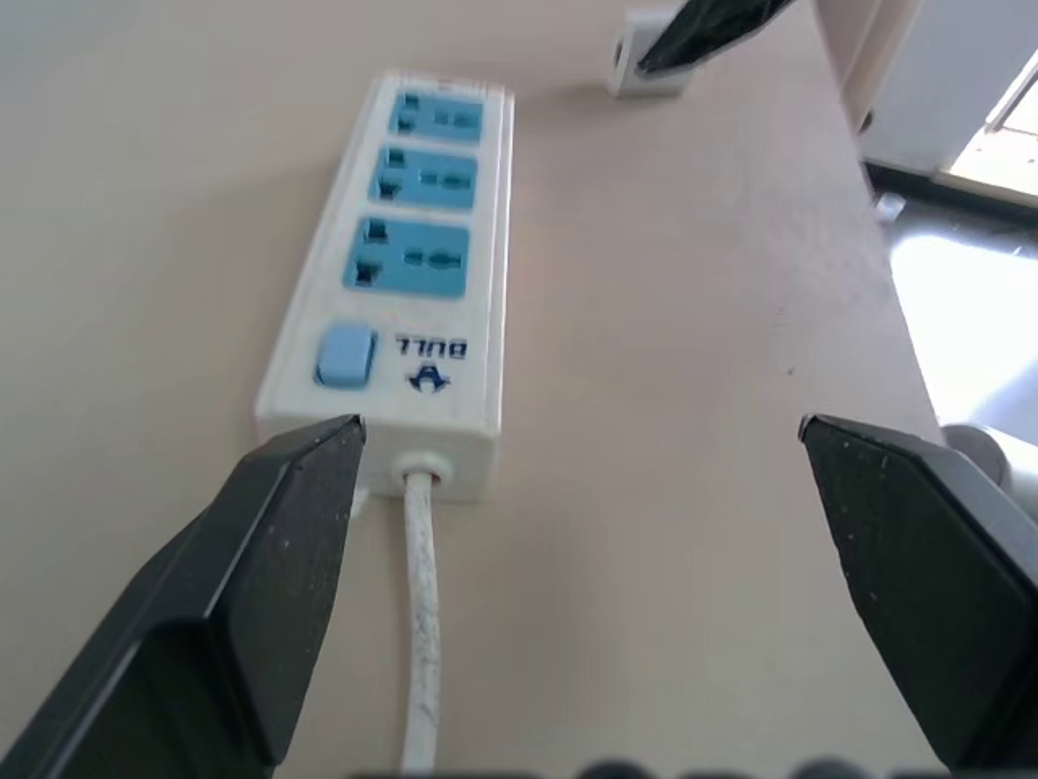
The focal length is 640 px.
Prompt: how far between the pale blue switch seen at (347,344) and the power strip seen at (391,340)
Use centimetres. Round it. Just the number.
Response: 1

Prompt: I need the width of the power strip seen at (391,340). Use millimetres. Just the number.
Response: 54

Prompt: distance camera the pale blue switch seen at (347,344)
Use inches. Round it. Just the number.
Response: 6

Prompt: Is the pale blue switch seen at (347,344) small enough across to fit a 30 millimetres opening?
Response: Yes.

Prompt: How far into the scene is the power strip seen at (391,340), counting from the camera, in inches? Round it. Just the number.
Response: 6

